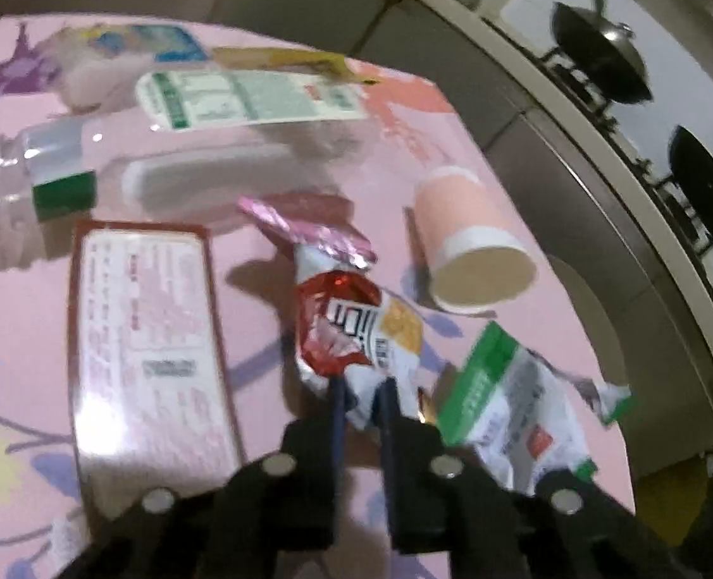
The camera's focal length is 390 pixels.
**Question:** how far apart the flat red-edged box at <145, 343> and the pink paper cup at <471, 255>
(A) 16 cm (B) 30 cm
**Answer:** (A) 16 cm

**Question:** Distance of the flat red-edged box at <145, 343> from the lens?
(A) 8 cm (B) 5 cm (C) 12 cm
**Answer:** (C) 12 cm

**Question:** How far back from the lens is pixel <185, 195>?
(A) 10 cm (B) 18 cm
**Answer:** (B) 18 cm

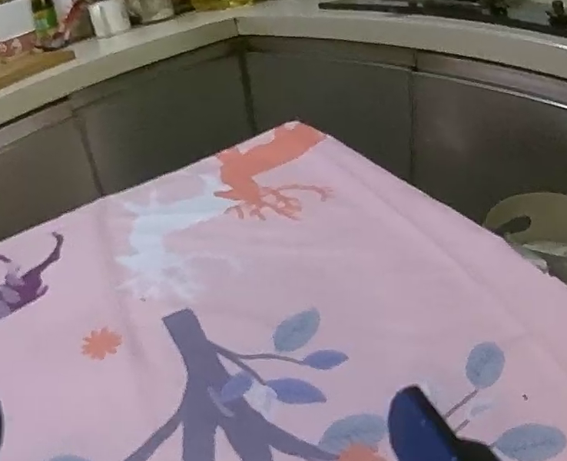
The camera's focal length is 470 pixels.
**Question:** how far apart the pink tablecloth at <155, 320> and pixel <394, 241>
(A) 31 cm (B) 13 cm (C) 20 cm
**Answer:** (C) 20 cm

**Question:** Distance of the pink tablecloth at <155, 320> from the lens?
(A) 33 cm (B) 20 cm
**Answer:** (A) 33 cm

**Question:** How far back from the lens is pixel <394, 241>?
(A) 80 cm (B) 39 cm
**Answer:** (B) 39 cm

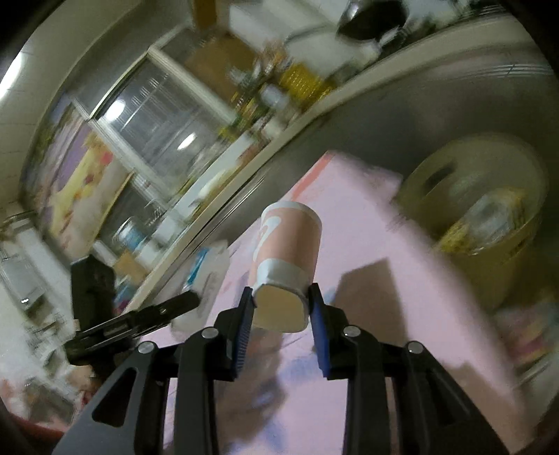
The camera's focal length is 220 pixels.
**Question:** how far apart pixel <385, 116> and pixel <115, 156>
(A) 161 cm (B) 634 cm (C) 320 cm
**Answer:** (A) 161 cm

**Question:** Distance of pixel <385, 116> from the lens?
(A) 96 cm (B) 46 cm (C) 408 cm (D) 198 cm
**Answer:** (B) 46 cm

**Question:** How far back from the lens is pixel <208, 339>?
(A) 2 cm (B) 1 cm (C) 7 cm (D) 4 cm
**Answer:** (C) 7 cm

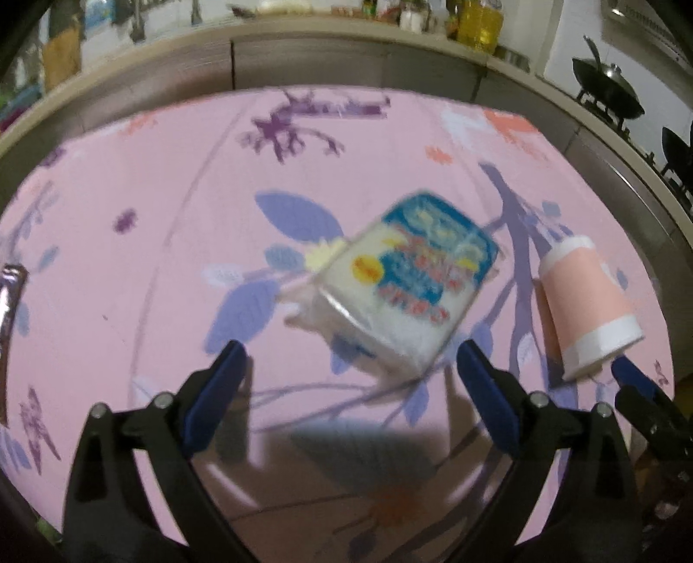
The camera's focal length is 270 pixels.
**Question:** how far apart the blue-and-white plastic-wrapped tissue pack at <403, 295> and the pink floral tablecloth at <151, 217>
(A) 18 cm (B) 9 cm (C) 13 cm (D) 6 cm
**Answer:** (A) 18 cm

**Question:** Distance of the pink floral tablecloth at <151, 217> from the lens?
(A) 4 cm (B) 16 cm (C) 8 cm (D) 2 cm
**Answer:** (B) 16 cm

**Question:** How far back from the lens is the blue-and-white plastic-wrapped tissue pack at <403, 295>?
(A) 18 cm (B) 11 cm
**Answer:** (B) 11 cm

